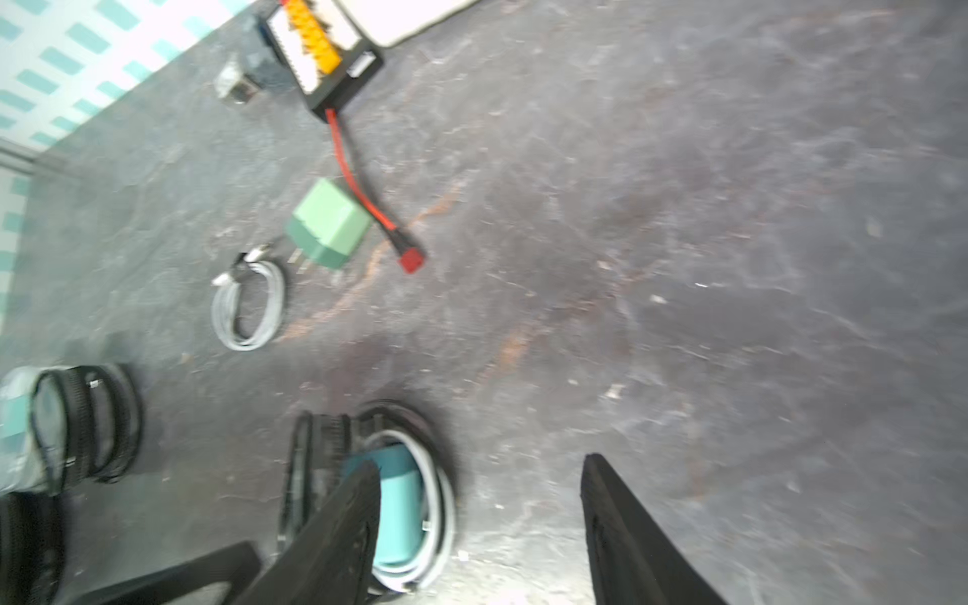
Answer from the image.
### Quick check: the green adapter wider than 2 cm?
Yes.

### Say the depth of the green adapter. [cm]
22 cm.

